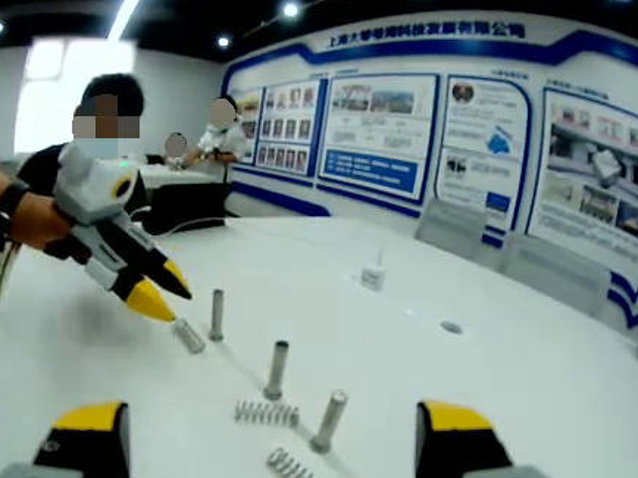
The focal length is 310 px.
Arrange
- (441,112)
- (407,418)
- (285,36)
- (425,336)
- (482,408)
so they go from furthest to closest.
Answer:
(285,36) → (441,112) → (425,336) → (482,408) → (407,418)

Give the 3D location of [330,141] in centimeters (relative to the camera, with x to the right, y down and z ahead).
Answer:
(12.5, -94.7, 292.0)

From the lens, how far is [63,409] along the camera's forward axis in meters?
0.15

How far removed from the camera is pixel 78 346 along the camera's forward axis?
0.746 ft

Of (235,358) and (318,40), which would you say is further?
(318,40)

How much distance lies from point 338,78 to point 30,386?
3.15 m

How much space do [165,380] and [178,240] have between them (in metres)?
0.45

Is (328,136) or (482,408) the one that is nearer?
(482,408)

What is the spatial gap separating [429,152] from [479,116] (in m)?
0.50

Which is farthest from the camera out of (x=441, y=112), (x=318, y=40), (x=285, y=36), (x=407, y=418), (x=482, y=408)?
(x=285, y=36)

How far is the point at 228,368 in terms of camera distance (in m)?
0.27

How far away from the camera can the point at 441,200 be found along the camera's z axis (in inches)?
78.52

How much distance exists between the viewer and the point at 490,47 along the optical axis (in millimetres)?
1700

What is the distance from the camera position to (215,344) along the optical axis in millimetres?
301

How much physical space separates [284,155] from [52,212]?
333.3cm

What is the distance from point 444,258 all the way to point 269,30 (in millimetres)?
3995

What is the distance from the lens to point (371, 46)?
8.019ft

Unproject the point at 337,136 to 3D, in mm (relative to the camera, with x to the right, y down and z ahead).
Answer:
(194, -981, 2840)

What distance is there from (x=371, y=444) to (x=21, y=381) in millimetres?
312

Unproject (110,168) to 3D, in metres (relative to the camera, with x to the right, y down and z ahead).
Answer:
(-0.185, -0.068, 0.229)

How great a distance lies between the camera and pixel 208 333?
0.32m

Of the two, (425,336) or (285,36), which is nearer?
(425,336)

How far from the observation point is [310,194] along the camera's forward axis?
3.18 meters
